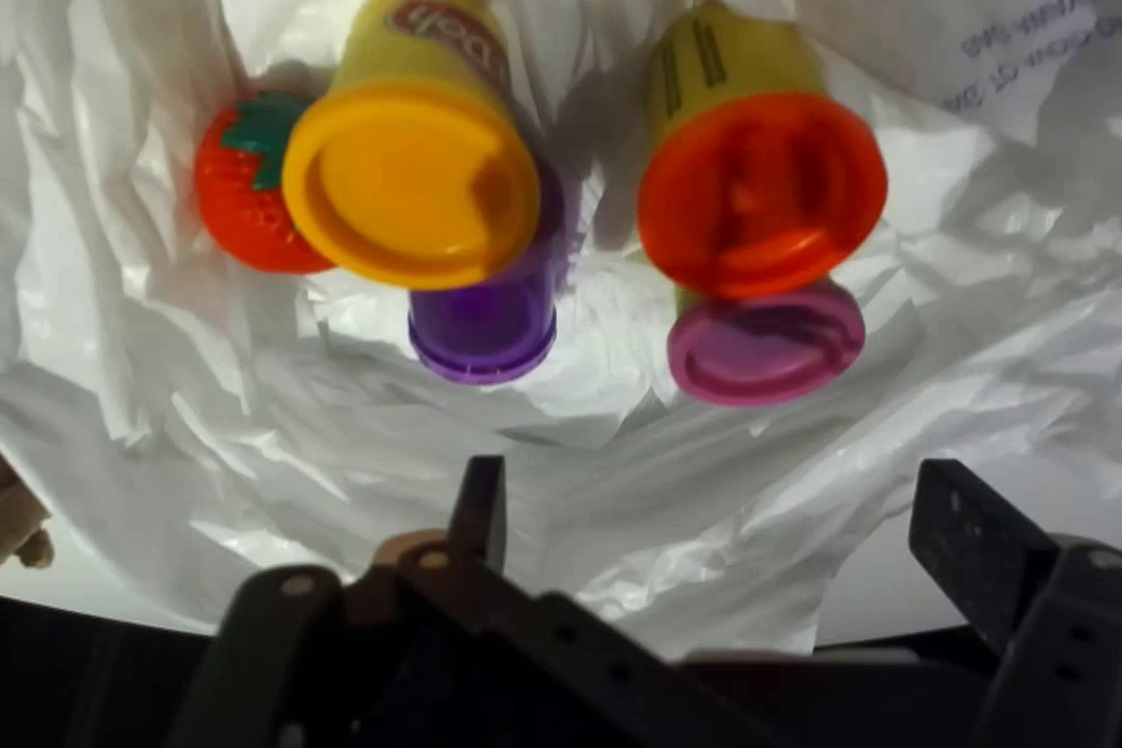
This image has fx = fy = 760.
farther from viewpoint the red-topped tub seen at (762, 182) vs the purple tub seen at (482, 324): the purple tub
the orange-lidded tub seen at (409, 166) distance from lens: 15.1 centimetres
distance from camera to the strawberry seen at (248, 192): 17.6 centimetres
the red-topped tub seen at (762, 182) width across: 4.5 centimetres
